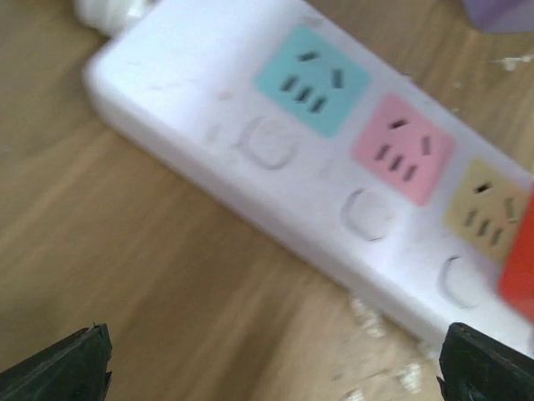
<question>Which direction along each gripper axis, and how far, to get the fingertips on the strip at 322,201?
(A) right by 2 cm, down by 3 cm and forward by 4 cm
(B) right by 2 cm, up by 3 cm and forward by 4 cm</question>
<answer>B</answer>
